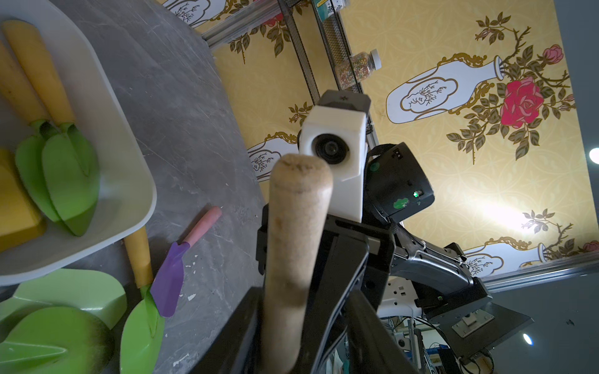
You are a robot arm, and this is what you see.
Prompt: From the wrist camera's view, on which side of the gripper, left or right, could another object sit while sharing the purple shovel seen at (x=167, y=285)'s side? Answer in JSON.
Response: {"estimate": "left"}

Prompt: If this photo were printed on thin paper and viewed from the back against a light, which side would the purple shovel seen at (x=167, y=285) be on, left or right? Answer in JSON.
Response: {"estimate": "right"}

